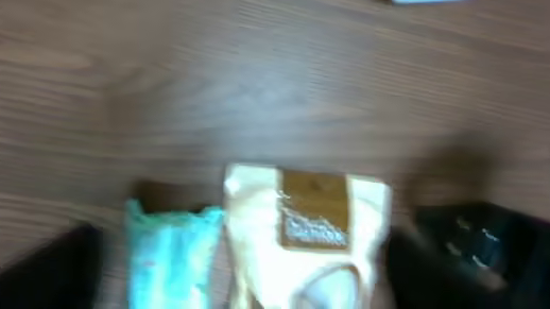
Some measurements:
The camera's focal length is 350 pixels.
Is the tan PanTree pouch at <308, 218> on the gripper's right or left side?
right

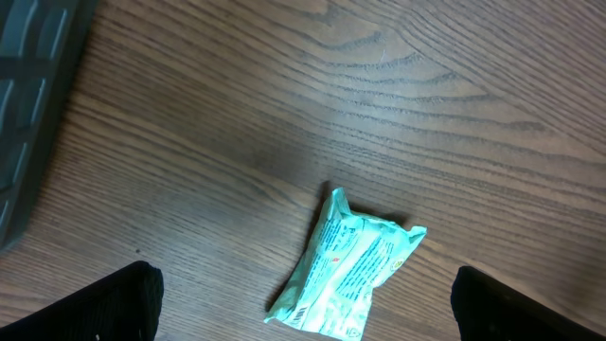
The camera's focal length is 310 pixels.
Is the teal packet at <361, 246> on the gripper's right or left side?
right

